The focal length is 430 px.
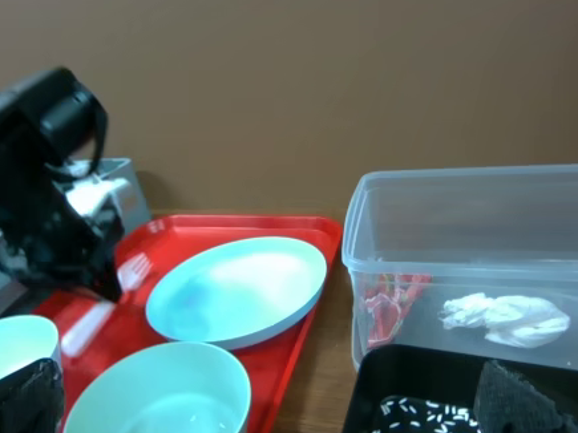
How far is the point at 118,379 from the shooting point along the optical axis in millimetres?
300

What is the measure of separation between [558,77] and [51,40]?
0.668m

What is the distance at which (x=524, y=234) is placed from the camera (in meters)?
0.431

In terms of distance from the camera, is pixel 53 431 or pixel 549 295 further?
pixel 549 295

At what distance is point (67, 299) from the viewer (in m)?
0.475

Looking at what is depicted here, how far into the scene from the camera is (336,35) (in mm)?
523

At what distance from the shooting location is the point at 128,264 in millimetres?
542

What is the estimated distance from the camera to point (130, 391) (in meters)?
0.305

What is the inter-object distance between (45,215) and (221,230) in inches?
11.31

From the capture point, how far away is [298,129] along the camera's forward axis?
0.585 metres

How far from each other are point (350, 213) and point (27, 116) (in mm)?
262

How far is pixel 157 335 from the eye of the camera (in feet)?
1.344

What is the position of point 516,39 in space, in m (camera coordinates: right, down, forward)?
(0.247, -0.193, 0.481)

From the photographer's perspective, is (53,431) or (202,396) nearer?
(53,431)

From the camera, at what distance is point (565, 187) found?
1.318 feet

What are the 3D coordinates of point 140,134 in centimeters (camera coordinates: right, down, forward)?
(-22.7, -12.4, 64.9)

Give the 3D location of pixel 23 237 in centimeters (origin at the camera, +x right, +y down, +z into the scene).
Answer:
(-21.2, 1.6, 33.2)

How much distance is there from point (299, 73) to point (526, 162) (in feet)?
0.981

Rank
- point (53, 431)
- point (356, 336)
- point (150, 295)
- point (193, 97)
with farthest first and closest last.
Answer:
point (193, 97)
point (150, 295)
point (356, 336)
point (53, 431)

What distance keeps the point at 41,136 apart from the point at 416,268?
0.951ft

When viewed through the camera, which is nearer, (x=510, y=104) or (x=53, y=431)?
(x=53, y=431)

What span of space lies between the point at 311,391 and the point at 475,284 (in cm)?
14.4

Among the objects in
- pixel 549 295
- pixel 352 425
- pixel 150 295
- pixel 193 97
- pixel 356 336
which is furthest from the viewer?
pixel 193 97
